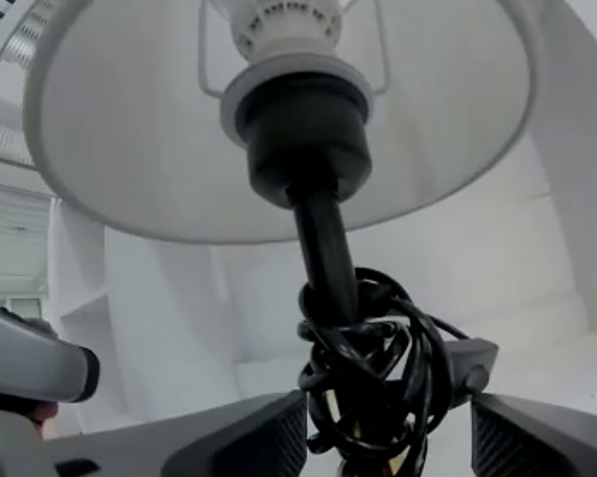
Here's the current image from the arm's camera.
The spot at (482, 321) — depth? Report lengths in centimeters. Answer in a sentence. From where the picture was taken, the spot at (482, 321) is about 34.3 cm away.
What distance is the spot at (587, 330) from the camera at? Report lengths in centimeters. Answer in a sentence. The spot at (587, 330) has a depth from the camera of 23.4 cm.
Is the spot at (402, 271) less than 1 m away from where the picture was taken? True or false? True.
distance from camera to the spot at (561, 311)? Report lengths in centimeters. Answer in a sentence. The spot at (561, 311) has a depth from the camera of 27.4 cm.
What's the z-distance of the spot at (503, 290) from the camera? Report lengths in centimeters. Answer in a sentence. The estimated depth of the spot at (503, 290) from the camera is 34.1 cm.
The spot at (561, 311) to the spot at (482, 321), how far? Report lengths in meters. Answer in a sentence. The segment joining the spot at (561, 311) and the spot at (482, 321) has a length of 0.148 m.
